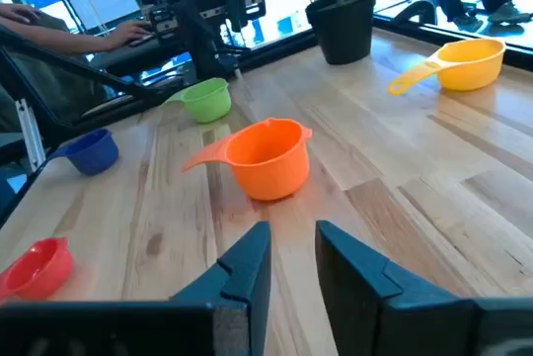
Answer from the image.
Question: Which is nearer the gripper, the handle located at x=427, y=68 or the green plastic measuring cup located at x=205, y=98?
Answer: Between the handle located at x=427, y=68 and the green plastic measuring cup located at x=205, y=98, the end-of-arm tool is nearest to the handle.

Question: Is the red measuring cup located at x=37, y=275 less than 20 cm from where the fingers end?
Answer: no

Question: Tell me the sideways offset of the orange cup located at x=263, y=151 relative to the end effector.
Answer: The arm's lateral step to align the jaws with the orange cup located at x=263, y=151 is 1.4 cm to the left.

